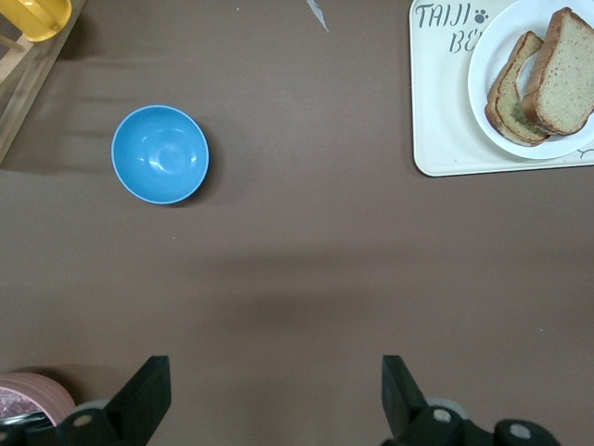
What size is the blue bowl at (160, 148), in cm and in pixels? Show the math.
Physical size: about 13.6 cm
Edge pixels: (160, 105), (160, 203)
Size in pixels = 203 - 105 = 98 px
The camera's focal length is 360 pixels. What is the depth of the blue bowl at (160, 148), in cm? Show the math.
Depth = focal length * physical size / size in pixels = 360 * 13.6 / 98 = 50.0 cm
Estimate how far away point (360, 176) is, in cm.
55.1
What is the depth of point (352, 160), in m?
0.547
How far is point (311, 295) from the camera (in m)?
0.575
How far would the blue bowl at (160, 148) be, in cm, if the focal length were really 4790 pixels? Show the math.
Depth = focal length * physical size / size in pixels = 4790 * 13.6 / 98 = 664.7 cm
